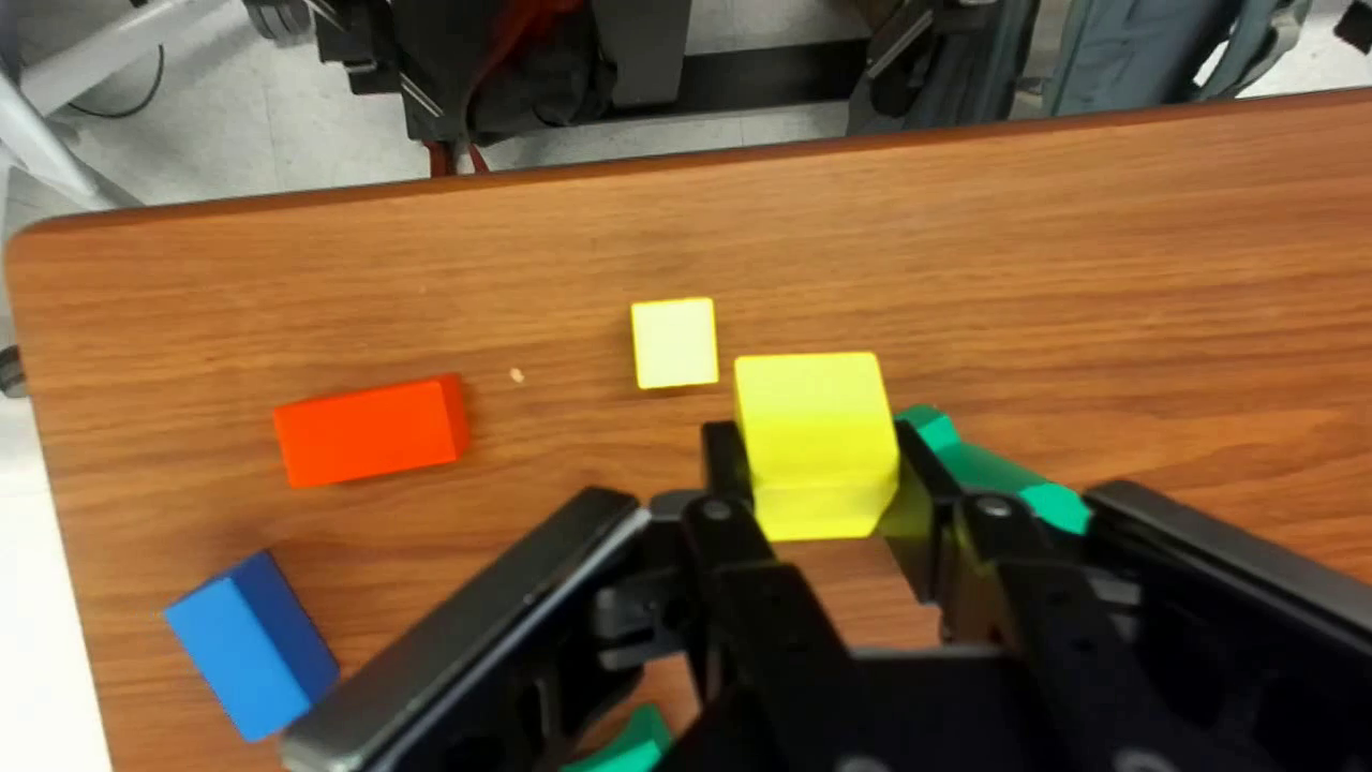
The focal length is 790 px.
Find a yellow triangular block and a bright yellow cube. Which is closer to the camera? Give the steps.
Yellow triangular block: pixel (817, 441), depth ≈ 15.5 cm
Bright yellow cube: pixel (673, 343), depth ≈ 28.3 cm
Comparison: 15.5 < 28.3
Closer: yellow triangular block
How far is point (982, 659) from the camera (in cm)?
9.6
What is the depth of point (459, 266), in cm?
30.7
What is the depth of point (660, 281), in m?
0.311
